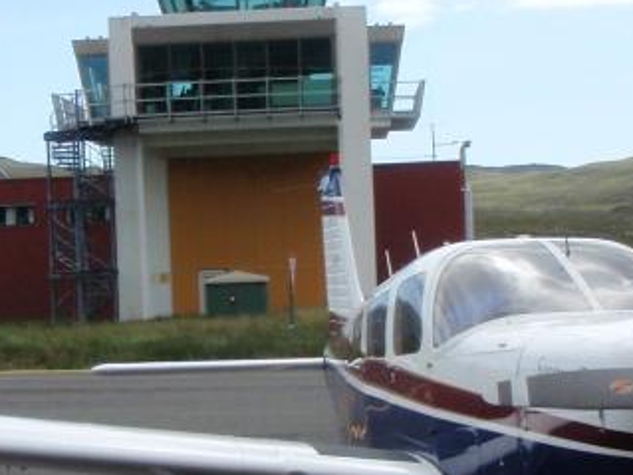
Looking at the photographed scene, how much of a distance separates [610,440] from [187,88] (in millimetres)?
37694

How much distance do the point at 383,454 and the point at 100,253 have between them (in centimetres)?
4159

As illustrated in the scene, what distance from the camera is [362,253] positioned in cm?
4384

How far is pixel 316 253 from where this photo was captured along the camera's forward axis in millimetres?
45609

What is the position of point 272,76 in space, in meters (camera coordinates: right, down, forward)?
(-1.32, -4.77, 42.86)

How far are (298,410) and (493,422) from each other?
1088 cm

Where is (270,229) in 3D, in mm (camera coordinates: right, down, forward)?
(-1490, -250, 46127)

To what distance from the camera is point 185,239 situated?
46139 mm

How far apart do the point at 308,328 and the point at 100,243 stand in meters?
19.4

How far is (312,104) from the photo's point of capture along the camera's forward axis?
4285 centimetres

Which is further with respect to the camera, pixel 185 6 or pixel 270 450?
pixel 185 6

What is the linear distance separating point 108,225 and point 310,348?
22226 mm

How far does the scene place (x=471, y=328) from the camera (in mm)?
7325

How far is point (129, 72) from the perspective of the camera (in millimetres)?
42462

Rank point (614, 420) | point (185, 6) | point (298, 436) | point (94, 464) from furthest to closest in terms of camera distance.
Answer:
point (185, 6)
point (298, 436)
point (94, 464)
point (614, 420)

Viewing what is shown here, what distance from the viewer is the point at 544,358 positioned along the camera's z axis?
6291mm

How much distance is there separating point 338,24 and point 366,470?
120 feet

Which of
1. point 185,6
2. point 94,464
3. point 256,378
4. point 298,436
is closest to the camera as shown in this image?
point 94,464

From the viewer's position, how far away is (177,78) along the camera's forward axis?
43.1 m

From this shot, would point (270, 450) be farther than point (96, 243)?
No

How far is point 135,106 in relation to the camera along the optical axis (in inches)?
1682

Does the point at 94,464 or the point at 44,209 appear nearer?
the point at 94,464

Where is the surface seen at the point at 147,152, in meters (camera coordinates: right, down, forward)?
(-5.30, -2.67, 44.81)
